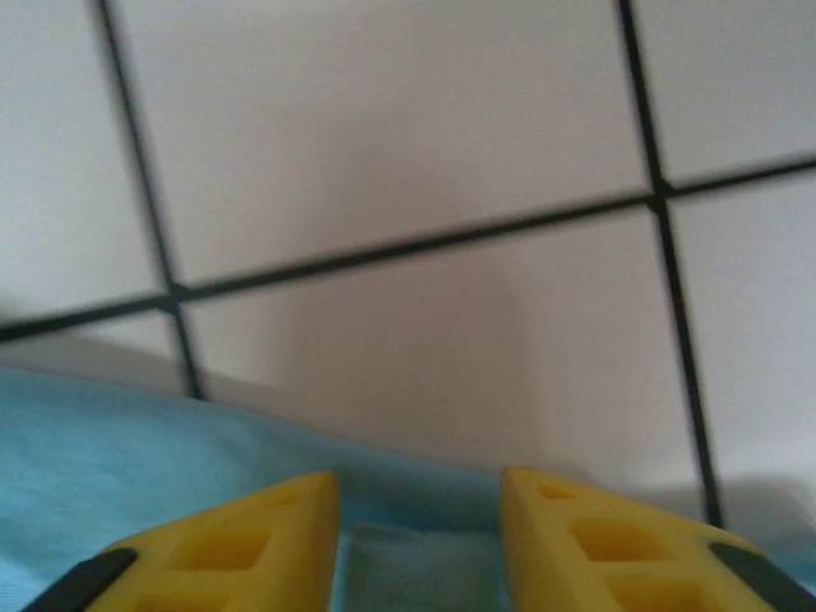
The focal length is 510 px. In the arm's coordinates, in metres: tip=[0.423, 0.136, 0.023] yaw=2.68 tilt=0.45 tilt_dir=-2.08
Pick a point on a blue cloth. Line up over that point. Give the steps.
Blue cloth: pixel (103, 462)
Going straight down, the gripper lands at: (417, 483)
Offset right in the image ≈ -0.061 m
Offset up in the image ≈ 0.006 m
Image right, in the arm's axes = (cos(yaw), sin(yaw)) = (cos(2.68), sin(2.68)) = (-0.895, 0.445)
Image up, in the arm's axes = (-sin(yaw), cos(yaw)) = (-0.445, -0.895)
Move = offset right * image right + offset up * image up = -0.061 * (-0.895, 0.445) + 0.006 * (-0.445, -0.895) = (0.052, -0.033) m
New position = tip + move = (0.423, 0.136) + (0.052, -0.033) = (0.475, 0.103) m
Distance to move = sqrt(0.052^2 + (-0.033)^2) = 0.062 m
Lined up to begin with (within 0.02 m)? 0.062 >= 0.02, so no
